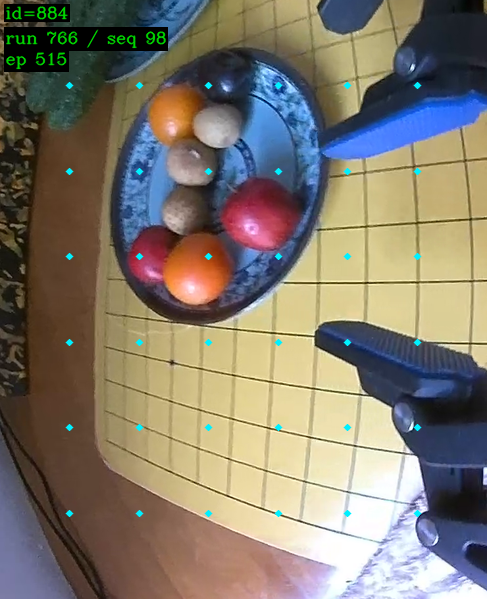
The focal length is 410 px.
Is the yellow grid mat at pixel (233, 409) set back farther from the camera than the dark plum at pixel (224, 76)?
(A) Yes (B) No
A
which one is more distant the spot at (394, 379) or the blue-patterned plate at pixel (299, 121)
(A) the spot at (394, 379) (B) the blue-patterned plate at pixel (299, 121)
B
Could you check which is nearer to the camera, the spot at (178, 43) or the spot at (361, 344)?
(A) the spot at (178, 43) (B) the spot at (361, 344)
B
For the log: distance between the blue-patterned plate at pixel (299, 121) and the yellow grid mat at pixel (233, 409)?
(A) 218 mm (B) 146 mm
B
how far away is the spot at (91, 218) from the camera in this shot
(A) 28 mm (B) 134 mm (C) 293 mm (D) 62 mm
C
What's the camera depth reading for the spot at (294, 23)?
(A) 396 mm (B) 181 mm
B
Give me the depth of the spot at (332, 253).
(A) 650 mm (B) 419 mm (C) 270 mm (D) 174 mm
D
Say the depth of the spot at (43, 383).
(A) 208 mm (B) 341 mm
B
